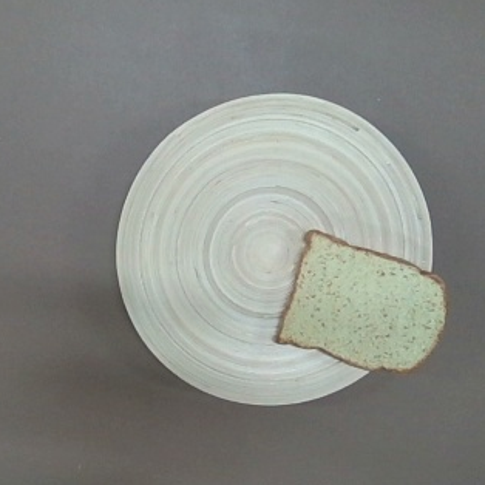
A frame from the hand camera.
**Wider than 20 centimetres? I mean the bread. True or false?**
False

**Estimate depth: the plate.**
59.7 centimetres

